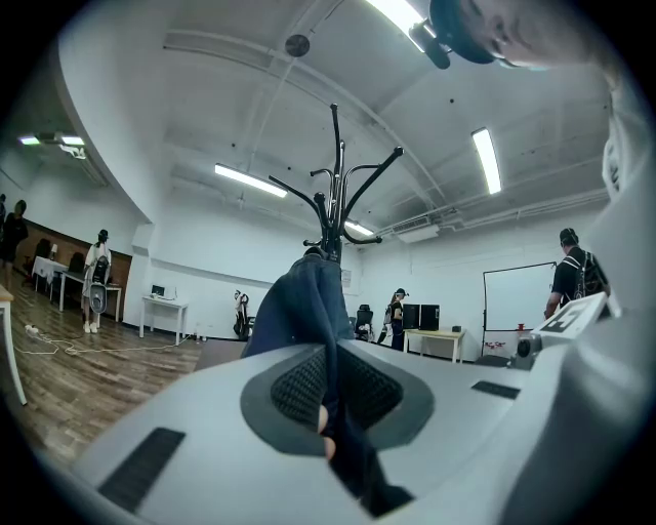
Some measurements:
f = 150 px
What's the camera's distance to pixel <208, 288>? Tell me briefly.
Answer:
Roughly 2.68 m.
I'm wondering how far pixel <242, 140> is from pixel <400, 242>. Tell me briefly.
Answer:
4.33 m
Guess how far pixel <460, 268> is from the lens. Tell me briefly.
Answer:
Roughly 2.80 m from the viewpoint.
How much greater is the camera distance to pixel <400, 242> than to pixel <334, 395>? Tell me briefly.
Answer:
Roughly 4.08 m farther from the camera.
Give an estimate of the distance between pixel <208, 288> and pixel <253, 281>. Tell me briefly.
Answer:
It's about 0.96 m.
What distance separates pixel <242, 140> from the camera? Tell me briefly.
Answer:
It's 1.87 m away.
